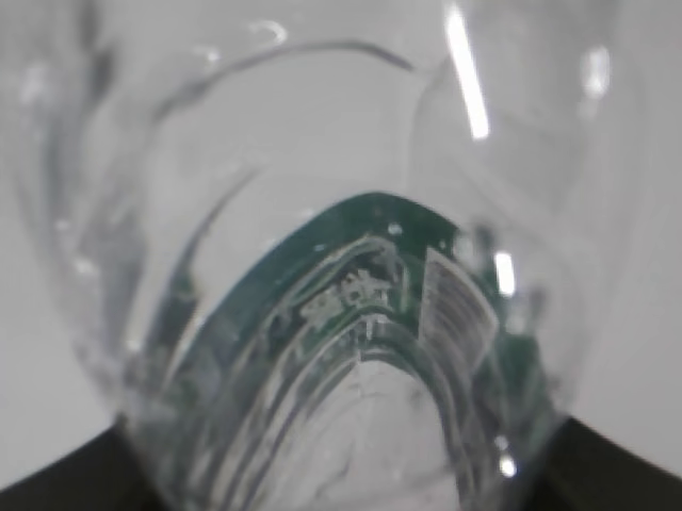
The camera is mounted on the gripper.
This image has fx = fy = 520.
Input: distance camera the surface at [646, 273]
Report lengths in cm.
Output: Roughly 32.9 cm
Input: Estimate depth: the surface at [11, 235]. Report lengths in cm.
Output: Roughly 30.3 cm
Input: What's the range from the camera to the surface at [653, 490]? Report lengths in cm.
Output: Roughly 6.1 cm
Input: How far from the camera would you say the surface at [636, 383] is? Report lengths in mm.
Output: Roughly 320 mm
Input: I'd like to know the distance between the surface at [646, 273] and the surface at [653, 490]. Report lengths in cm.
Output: Roughly 30.9 cm
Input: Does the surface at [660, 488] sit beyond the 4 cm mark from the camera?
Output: Yes
